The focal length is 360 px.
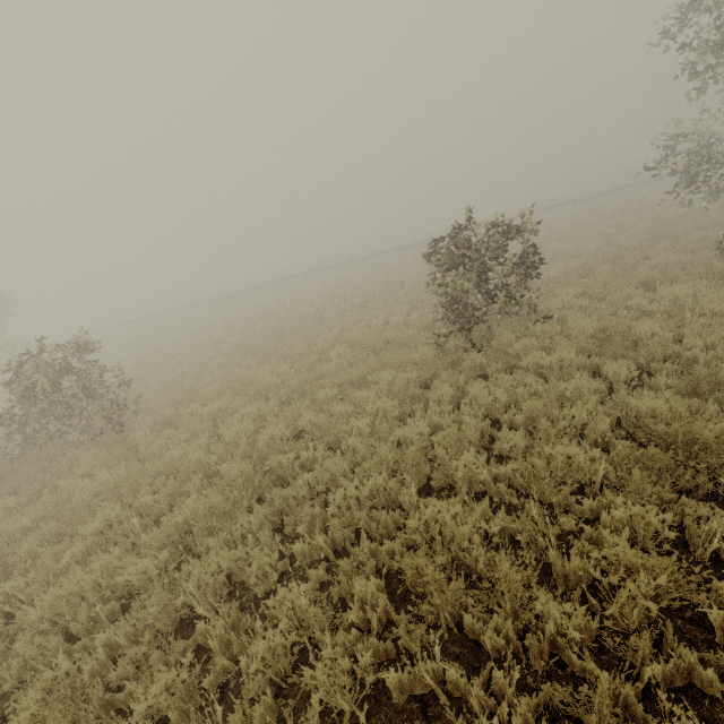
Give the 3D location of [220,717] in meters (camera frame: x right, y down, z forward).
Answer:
(-1.22, 3.06, 3.11)

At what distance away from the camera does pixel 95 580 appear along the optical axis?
16.2 ft

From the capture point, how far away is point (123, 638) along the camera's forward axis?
13.1ft

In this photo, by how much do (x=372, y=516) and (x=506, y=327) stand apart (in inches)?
224

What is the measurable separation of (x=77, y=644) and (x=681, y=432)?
7473 millimetres

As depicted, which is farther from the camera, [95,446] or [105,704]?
[95,446]

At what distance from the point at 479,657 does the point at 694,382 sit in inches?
203

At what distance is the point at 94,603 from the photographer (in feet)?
15.1

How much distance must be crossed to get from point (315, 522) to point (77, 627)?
2.94 meters

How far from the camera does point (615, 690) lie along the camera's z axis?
2635mm

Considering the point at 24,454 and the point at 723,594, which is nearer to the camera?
the point at 723,594

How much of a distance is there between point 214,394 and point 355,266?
23550mm

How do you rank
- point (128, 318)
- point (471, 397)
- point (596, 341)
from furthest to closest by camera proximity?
1. point (128, 318)
2. point (596, 341)
3. point (471, 397)

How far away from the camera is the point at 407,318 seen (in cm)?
1281

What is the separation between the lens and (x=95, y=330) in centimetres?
3334

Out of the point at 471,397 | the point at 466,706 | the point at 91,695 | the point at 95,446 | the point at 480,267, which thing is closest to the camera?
the point at 466,706

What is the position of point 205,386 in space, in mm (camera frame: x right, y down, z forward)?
(-4737, 735, 10945)

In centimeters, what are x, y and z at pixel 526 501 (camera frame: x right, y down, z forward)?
(204, 173, 448)

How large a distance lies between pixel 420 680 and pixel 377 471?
2.65m

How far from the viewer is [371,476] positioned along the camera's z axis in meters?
5.56

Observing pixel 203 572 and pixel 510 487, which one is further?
pixel 510 487

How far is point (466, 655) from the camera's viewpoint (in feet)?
10.8

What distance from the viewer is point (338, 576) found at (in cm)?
437
